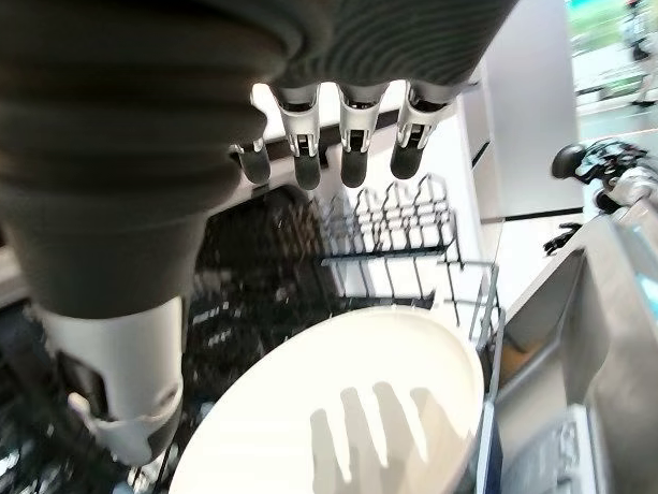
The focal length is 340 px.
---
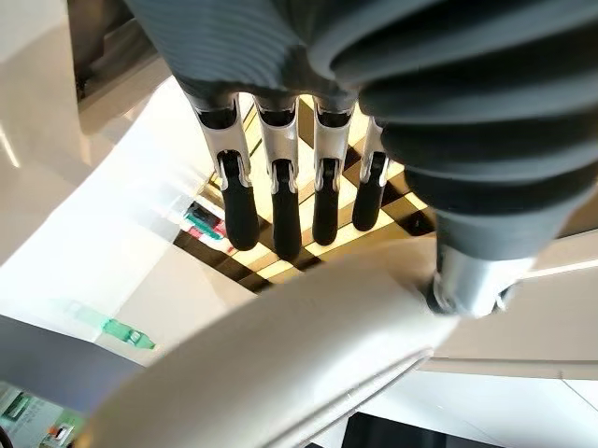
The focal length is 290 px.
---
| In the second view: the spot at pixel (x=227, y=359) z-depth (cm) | 9.7 |
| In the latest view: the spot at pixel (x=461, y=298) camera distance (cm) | 8.9 |
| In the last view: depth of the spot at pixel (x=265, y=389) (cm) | 9.5 |
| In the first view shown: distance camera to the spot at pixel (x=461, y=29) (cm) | 7.3 |
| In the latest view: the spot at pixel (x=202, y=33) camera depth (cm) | 6.7 |
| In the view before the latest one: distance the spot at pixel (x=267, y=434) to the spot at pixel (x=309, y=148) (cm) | 19.8 |
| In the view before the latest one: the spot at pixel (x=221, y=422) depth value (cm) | 23.5 |
